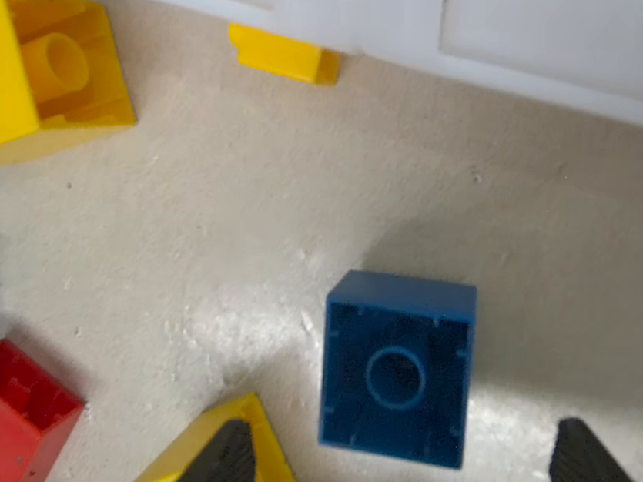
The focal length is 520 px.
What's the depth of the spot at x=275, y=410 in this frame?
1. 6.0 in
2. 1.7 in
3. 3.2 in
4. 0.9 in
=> 1. 6.0 in
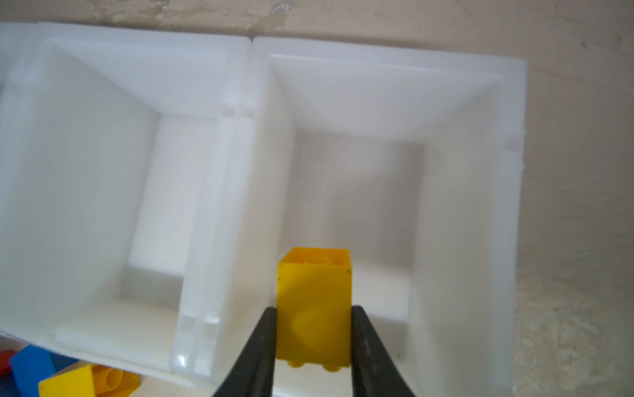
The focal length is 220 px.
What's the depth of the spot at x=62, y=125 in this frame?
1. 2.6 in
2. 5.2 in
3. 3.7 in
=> 2. 5.2 in
